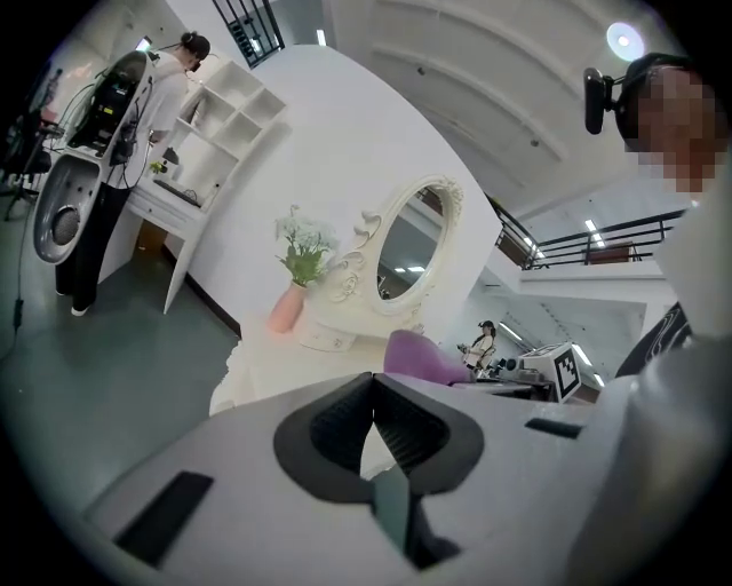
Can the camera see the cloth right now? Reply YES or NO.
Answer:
YES
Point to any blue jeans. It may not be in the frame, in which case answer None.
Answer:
None
